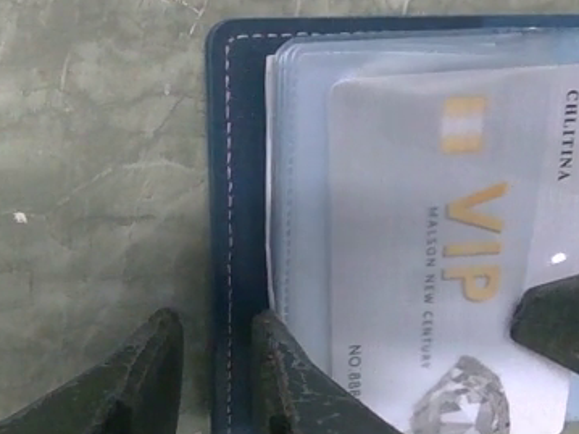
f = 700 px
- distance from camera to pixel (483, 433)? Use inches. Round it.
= 7
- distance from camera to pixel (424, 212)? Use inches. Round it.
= 6
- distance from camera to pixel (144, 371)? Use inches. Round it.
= 4
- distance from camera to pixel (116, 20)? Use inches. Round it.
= 5
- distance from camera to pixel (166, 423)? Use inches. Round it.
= 5
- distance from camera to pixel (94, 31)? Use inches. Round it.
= 5
